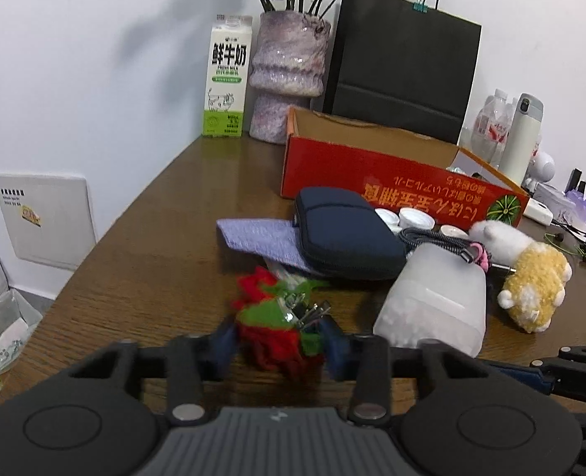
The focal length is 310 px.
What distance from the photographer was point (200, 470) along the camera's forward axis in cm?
4.0

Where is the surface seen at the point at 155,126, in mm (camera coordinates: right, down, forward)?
(-308, -254, 621)

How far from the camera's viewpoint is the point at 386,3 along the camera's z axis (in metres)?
0.410

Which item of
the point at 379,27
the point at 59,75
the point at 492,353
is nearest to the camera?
the point at 492,353

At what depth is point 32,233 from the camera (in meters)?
0.744

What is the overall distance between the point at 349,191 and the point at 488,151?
468 millimetres

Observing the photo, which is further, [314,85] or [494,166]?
[494,166]

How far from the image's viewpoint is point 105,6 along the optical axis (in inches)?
17.86

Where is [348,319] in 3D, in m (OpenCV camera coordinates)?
(0.037, 0.053, 0.196)

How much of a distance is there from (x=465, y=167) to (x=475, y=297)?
41.3 centimetres

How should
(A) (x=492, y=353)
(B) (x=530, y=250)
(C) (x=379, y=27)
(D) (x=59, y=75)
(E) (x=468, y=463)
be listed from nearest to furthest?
1. (E) (x=468, y=463)
2. (A) (x=492, y=353)
3. (B) (x=530, y=250)
4. (C) (x=379, y=27)
5. (D) (x=59, y=75)

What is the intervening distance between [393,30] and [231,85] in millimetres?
305

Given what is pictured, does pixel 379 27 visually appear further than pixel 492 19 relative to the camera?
No

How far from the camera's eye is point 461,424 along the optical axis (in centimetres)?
4.9

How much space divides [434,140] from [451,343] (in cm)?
46.4

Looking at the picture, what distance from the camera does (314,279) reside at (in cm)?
21.0

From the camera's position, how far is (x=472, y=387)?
6.1 cm

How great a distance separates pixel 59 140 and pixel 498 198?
36.96 inches

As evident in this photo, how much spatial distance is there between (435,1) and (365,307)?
0.666 meters

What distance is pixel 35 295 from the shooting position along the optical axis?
2.928ft

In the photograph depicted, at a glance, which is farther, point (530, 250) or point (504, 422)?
point (530, 250)

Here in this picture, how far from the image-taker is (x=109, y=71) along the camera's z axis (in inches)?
21.29

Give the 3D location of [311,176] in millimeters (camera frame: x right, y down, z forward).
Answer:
(19, -62, 306)
